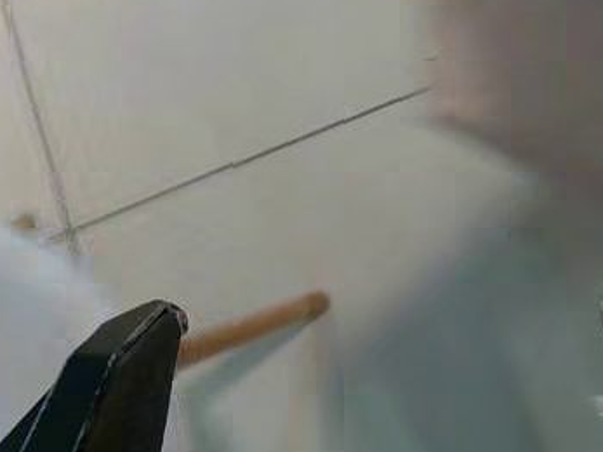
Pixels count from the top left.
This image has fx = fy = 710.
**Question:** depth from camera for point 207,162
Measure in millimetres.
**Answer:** 767mm

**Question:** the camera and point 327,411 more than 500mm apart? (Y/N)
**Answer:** Y

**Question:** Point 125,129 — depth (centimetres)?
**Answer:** 79.9cm

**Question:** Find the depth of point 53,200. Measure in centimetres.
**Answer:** 80.8cm

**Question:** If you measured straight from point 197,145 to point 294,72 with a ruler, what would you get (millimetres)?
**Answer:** 132mm

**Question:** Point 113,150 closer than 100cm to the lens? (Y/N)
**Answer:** Y

